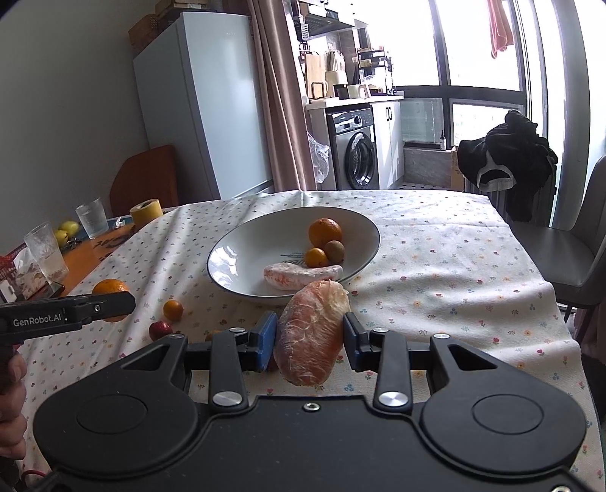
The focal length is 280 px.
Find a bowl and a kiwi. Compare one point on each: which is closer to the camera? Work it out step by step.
Bowl: at (242, 246), depth ≈ 38.5 cm
Kiwi: at (335, 251), depth ≈ 33.7 cm
Comparison: 33.7 < 38.5
Closer to the camera: kiwi
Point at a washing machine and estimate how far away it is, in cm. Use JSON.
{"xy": [355, 155], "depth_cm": 192.0}
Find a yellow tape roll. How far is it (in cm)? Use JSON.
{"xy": [146, 213], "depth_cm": 59.2}
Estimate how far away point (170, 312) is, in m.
0.290
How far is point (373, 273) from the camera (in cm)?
32.4
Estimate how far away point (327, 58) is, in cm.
225.1
